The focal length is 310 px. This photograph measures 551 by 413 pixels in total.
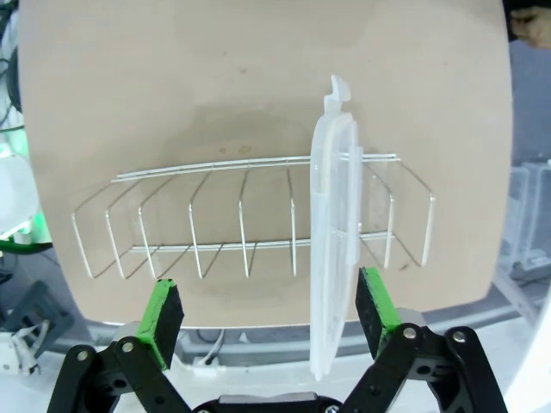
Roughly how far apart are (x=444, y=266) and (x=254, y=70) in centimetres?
31.2

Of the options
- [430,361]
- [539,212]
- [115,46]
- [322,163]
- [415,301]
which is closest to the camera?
[430,361]

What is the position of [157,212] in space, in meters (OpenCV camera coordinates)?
(-0.135, 0.000, 0.330)

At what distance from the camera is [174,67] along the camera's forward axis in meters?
0.28

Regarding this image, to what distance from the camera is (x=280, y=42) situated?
272 mm

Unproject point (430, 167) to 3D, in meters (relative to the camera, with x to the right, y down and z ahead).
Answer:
(0.162, -0.048, 0.306)

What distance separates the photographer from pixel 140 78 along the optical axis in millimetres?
283

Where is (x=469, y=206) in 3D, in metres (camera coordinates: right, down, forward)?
(0.223, -0.006, 0.320)

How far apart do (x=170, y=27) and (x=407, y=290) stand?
15.77 inches

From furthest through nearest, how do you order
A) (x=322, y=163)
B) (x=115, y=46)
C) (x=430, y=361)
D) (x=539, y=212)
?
(x=539, y=212) > (x=115, y=46) > (x=322, y=163) > (x=430, y=361)

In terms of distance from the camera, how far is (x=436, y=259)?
343mm

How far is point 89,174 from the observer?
317mm

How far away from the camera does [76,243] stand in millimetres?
349

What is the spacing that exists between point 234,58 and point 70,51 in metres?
0.20

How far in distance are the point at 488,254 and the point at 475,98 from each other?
0.649 feet

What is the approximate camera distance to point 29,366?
112.9cm

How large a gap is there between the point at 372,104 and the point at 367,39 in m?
0.07

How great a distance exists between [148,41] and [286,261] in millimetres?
282

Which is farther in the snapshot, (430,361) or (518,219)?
(518,219)

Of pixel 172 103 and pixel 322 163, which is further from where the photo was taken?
pixel 172 103

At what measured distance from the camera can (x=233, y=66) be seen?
0.28 m

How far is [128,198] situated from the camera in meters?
0.33
